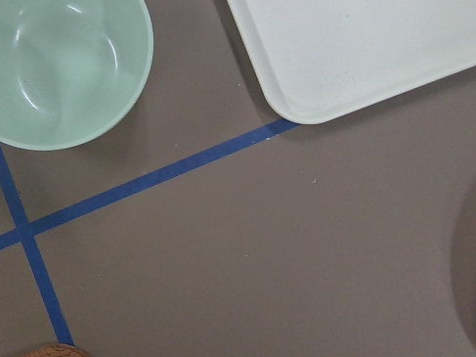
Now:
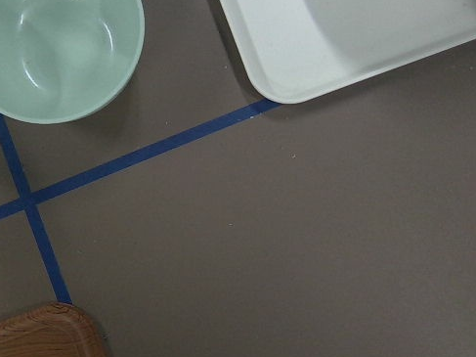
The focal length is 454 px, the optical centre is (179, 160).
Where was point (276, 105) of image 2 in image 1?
[294, 125]
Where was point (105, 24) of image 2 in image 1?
[108, 40]
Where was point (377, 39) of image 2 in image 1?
[402, 54]
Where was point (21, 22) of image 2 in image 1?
[18, 38]
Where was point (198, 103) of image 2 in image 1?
[210, 124]
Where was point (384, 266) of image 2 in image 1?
[414, 300]
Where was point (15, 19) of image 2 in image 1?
[10, 34]
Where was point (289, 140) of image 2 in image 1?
[309, 163]
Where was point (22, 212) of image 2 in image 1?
[19, 244]
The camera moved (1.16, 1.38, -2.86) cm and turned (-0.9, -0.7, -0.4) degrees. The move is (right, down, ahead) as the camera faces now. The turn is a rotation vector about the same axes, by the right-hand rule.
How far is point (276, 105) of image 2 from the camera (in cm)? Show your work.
In image 1: (294, 125)
Lens distortion: small
With the camera's turn undone = (294, 125) rotated by (0.9, 0.7, 0.4) degrees = (300, 119)
Parallax in x = 300 - 276 = 24 px
Pixels from centre = 300 - 179 = 121 px
Depth = (focal length * move right - pixels from centre * move ahead) / parallax = (454 * 1.16 - 121 * (-2.86)) / 24 = (526.64 - (-346.06)) / 24 = 872.7 / 24 = 36.4 cm
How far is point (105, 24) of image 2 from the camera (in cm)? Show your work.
In image 1: (108, 40)
Lens distortion: small
With the camera's turn undone = (108, 40) rotated by (0.9, 0.7, 0.4) degrees = (114, 32)
Parallax in x = 114 - 105 = 9 px, too small to triangulate
Estimated depth ~ 35.7 cm
